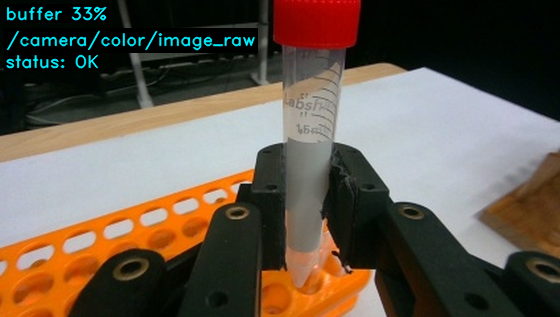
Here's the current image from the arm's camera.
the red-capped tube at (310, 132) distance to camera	75 millimetres.
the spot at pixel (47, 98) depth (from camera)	1646 millimetres.
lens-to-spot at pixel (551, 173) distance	263 millimetres.
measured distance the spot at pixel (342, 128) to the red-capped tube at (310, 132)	337 millimetres.
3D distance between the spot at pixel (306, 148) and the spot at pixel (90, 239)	208 millimetres.
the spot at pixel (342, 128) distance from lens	401 millimetres.
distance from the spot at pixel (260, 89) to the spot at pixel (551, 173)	415 millimetres.
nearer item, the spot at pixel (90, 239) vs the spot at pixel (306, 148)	The spot at pixel (306, 148).
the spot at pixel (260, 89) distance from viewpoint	528 millimetres.
